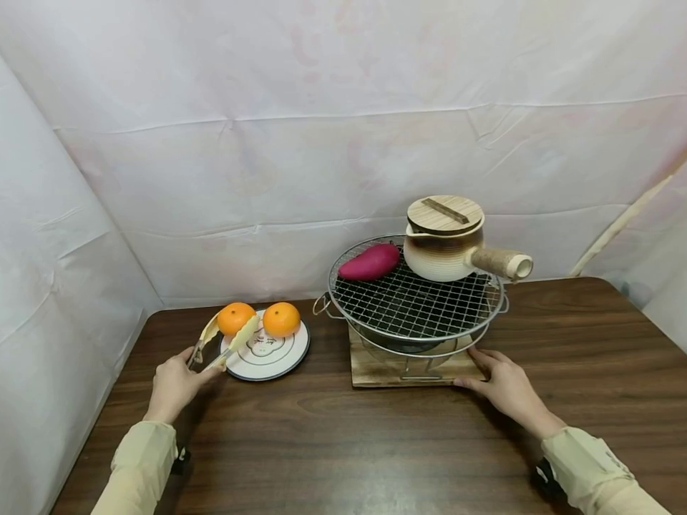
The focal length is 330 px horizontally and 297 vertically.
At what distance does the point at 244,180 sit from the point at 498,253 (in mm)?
381

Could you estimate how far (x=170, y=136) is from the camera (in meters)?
0.449

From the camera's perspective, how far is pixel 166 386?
0.465 metres

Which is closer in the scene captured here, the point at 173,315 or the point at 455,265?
the point at 455,265

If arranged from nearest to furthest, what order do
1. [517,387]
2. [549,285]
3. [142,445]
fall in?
[142,445], [517,387], [549,285]

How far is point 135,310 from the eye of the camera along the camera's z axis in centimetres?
67.0

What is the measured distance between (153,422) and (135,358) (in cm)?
29.8

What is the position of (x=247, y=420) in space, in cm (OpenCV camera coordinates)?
(-15.7, 29.4, 53.1)

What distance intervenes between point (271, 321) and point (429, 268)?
0.316 meters

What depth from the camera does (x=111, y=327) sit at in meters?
0.570

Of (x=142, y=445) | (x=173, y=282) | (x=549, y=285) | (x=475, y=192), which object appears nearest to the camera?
(x=142, y=445)

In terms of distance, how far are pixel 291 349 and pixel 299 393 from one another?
8.7 centimetres

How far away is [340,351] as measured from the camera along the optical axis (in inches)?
25.16

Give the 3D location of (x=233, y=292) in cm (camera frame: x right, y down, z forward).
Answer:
(-24.0, 8.6, 70.8)

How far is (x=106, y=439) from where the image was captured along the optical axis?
522 mm

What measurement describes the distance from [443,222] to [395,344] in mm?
240

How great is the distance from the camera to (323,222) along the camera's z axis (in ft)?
1.960

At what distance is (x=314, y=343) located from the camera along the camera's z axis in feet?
2.156

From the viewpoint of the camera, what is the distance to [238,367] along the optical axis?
0.595 meters

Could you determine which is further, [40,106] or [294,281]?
[294,281]

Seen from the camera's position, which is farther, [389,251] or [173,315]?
[173,315]

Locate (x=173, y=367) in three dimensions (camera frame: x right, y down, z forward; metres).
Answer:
(-0.260, 0.188, 0.488)

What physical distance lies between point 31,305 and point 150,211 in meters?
0.223
